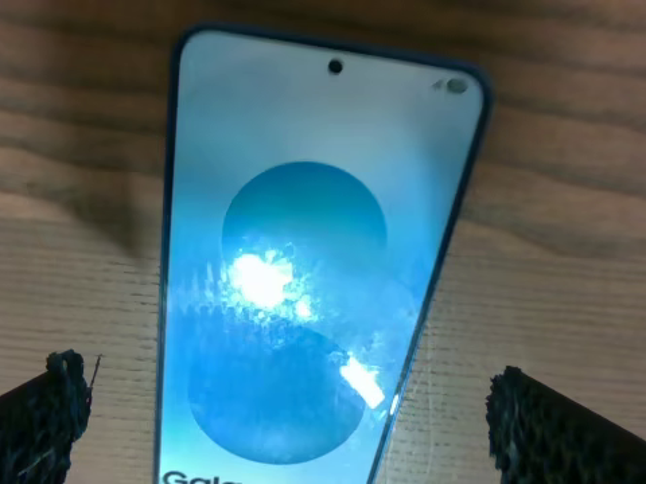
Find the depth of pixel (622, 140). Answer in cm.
about 12.0 centimetres
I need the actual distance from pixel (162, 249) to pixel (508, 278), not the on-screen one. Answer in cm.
about 10.0 centimetres
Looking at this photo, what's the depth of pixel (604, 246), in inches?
about 5.2 inches
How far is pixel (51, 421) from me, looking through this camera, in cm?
about 8.3 centimetres
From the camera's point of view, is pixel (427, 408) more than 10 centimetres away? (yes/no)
yes
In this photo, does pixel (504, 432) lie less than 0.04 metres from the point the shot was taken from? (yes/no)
no
